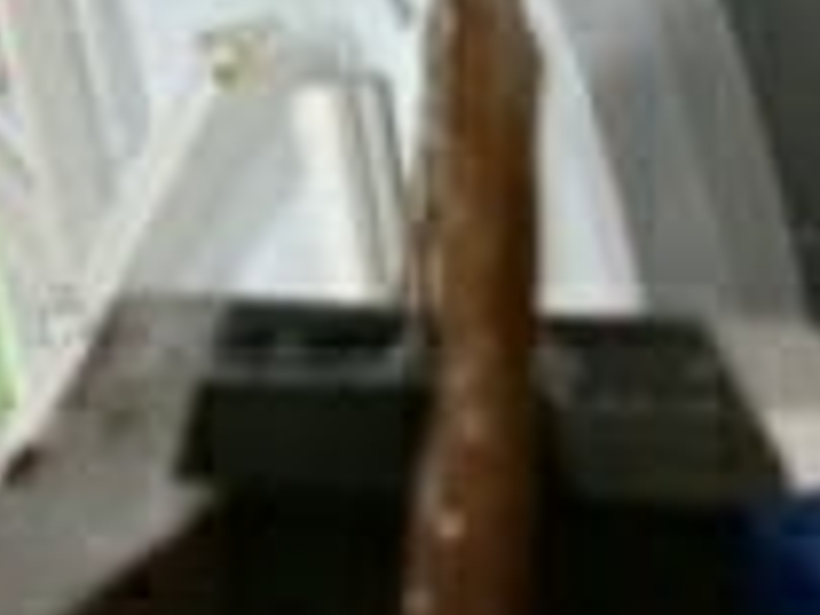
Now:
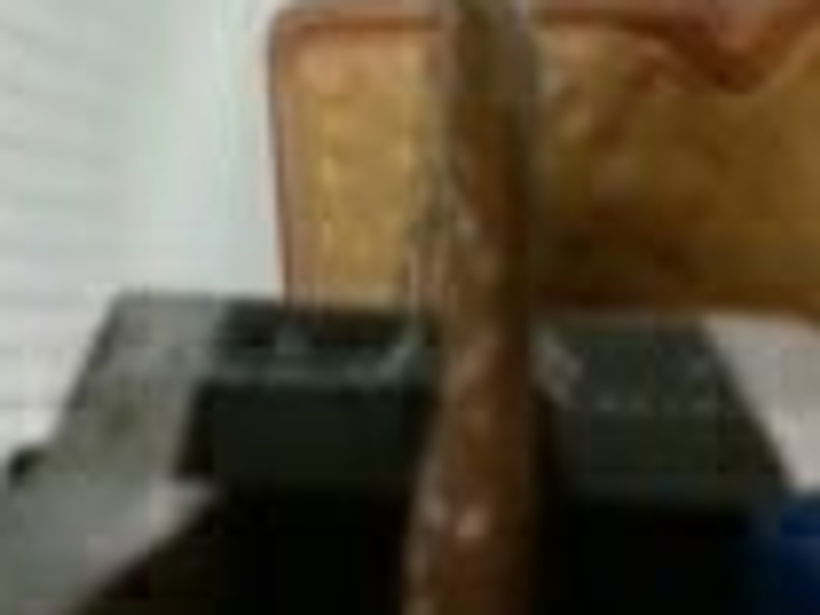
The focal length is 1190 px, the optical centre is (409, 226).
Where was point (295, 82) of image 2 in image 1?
out of view
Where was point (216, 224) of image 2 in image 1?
out of view
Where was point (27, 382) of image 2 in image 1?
out of view
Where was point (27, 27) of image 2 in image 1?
out of view
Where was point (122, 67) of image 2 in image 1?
out of view
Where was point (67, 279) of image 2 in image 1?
out of view
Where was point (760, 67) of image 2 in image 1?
out of view
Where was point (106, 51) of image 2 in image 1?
out of view
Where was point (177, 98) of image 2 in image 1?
out of view
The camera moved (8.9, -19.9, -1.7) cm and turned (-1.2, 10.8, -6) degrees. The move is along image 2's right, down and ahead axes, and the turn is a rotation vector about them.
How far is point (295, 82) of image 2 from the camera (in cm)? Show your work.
Same point in image 1: out of view, so can't triangulate
Depth ≈ 12.1 cm
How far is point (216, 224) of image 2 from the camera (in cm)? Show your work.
Same point in image 1: out of view, so can't triangulate
Depth ≈ 16.7 cm
